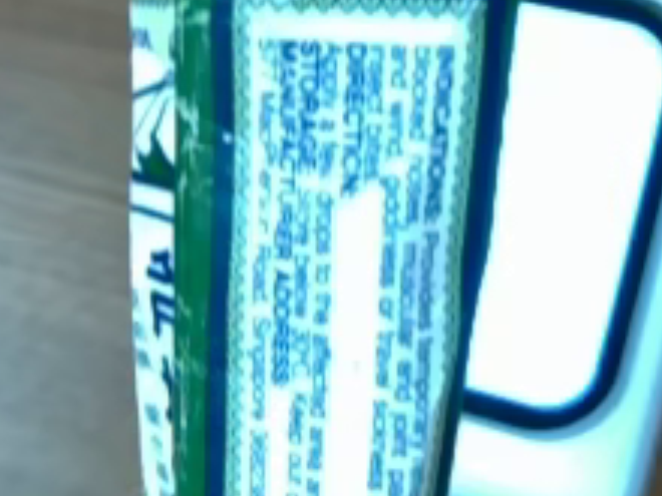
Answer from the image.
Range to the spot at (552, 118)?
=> It's about 18.6 centimetres away.
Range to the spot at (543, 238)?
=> It's about 18.6 centimetres away.
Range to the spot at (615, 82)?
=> It's about 18.4 centimetres away.
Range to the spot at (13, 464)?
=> It's about 26.4 centimetres away.
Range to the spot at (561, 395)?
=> It's about 18.6 centimetres away.
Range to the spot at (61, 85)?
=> It's about 29.6 centimetres away.
